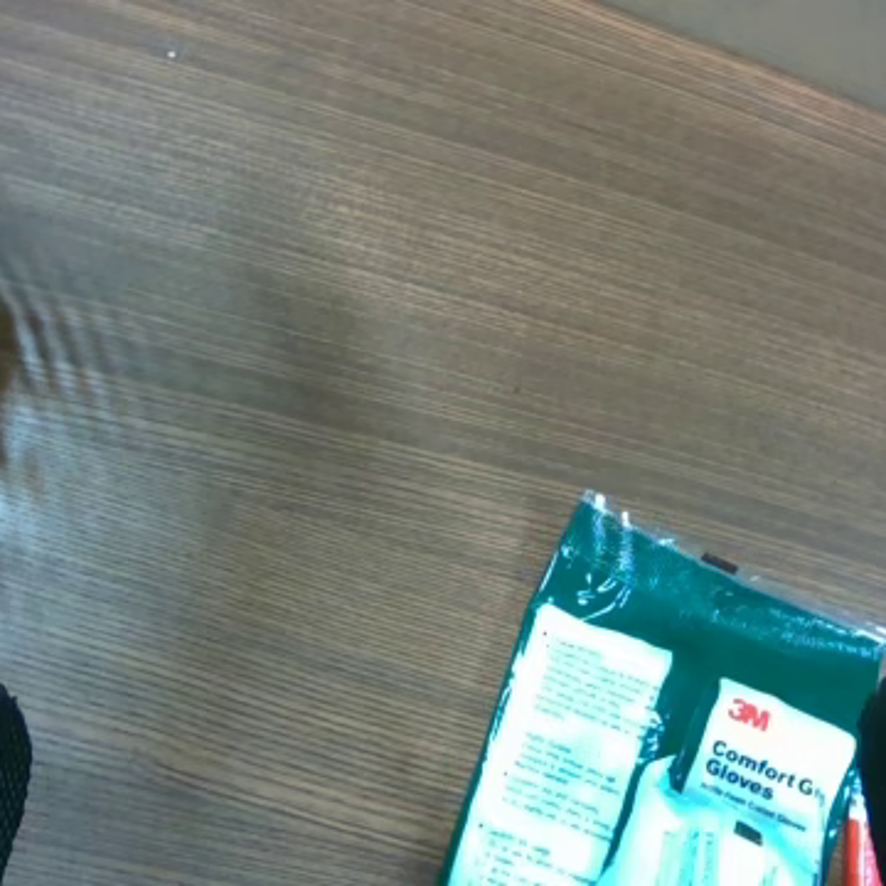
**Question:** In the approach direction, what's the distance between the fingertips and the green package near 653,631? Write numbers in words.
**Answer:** seventeen centimetres

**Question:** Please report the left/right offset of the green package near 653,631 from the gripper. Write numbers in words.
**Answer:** eight centimetres right

